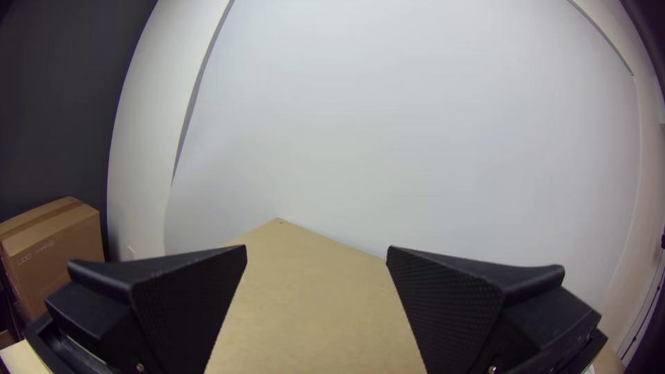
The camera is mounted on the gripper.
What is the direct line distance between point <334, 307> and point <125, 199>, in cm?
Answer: roughly 102.7 cm
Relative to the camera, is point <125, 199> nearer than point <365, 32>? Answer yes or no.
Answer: no
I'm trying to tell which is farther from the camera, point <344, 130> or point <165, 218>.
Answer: point <165, 218>
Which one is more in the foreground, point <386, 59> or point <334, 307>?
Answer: point <334, 307>
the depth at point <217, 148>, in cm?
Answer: roughly 64.6 cm
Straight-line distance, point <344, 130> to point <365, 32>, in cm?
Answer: roughly 27.7 cm
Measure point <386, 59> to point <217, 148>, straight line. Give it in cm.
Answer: roughly 51.9 cm
